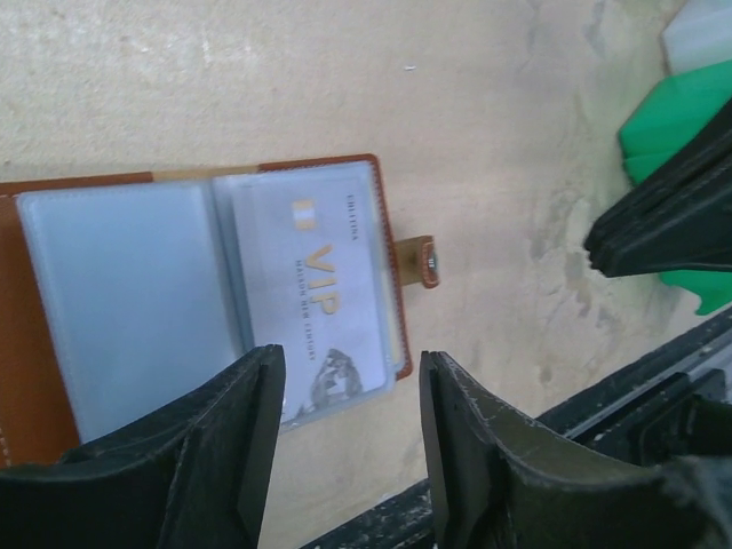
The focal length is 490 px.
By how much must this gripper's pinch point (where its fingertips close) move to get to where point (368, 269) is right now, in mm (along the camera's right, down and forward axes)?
(6, -27, 56)

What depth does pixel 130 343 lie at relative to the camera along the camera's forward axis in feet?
0.45

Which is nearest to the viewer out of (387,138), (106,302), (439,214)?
(106,302)

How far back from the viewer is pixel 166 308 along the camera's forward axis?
152mm

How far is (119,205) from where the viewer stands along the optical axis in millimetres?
141

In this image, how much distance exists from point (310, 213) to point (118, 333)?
80 millimetres

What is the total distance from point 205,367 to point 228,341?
0.01 m

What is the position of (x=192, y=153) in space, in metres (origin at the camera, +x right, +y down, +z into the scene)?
(-0.061, -0.043, 0.175)

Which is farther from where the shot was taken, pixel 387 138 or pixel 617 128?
pixel 617 128

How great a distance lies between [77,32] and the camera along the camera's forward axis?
0.15 meters

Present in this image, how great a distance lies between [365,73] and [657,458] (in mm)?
376

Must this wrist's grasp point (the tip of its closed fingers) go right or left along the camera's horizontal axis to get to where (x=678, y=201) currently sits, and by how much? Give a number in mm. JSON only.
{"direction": "right", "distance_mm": 97}

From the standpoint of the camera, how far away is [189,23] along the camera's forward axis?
17.4 centimetres

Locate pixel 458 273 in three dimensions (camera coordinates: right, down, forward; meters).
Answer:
(0.049, 0.000, 0.262)

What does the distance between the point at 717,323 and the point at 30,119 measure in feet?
2.15

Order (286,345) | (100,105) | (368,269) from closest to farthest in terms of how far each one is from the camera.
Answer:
(100,105), (286,345), (368,269)

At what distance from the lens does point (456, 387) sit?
104mm

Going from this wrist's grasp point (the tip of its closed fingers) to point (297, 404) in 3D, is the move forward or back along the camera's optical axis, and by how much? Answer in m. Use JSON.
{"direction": "forward", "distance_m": 0.038}

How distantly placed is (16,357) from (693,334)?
0.56 meters

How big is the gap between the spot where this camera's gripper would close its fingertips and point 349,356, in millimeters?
51

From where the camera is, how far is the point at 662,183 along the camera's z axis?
0.483ft

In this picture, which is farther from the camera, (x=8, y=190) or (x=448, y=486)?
(x=8, y=190)

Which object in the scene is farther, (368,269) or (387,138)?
(387,138)

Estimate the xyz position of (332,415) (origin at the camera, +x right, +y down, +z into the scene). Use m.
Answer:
(-0.015, 0.061, 0.213)

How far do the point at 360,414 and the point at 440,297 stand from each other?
7.2cm

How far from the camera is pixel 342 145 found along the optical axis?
0.21 meters

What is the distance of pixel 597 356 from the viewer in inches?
13.99
